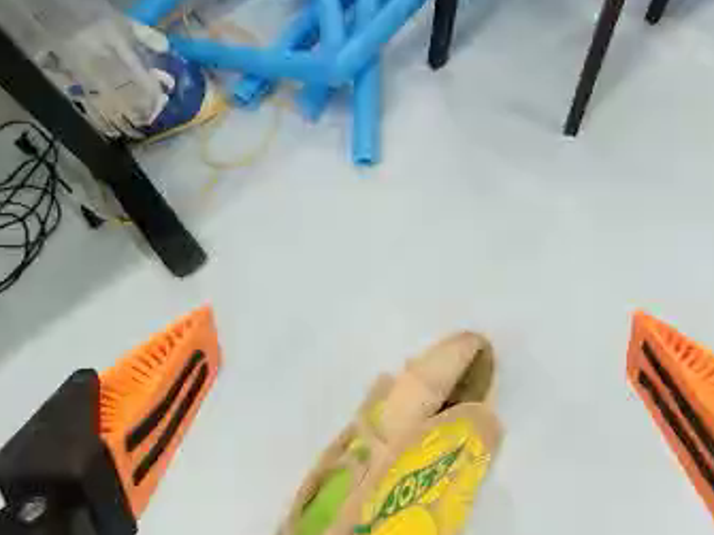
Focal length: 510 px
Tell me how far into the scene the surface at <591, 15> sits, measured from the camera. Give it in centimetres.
118.1 cm.
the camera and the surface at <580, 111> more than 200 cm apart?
No
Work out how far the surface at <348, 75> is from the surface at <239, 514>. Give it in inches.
Looks like 31.4 in.
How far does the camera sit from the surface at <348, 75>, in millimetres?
Its depth is about 1009 mm.
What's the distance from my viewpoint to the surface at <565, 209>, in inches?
It's roughly 38.4 in from the lens.
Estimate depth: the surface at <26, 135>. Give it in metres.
1.200 m from the camera.
